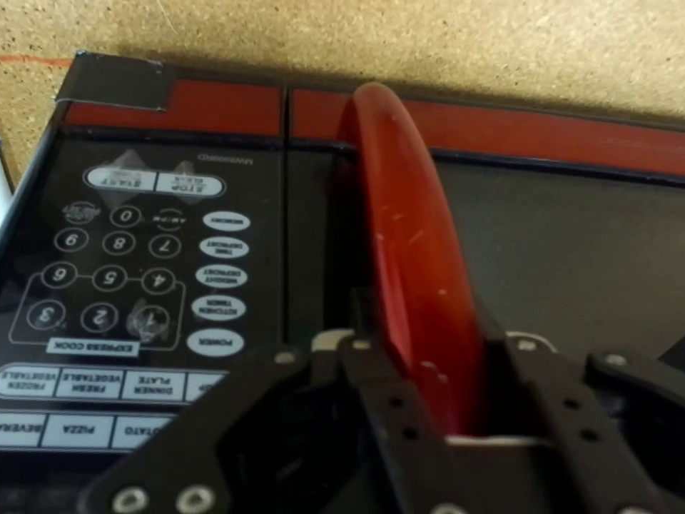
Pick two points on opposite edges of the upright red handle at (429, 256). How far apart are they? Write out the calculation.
Actual size ≈ 2.5 cm
Opposite edges: (374, 267), (460, 251)
Apparent size = √((460 - 374)² + (267 - 251)²) = 87 px
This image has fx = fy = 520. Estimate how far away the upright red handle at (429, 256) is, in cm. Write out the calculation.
Distance from the camera = focal length · actual size / apparent size = 520 · 2.5 / 87 = 14.9 cm
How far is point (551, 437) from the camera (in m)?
0.093
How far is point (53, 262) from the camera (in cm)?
17.1
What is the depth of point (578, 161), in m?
0.253
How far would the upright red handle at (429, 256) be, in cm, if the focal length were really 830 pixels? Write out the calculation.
Distance from the camera = focal length · actual size / apparent size = 830 · 2.5 / 87 = 23.9 cm
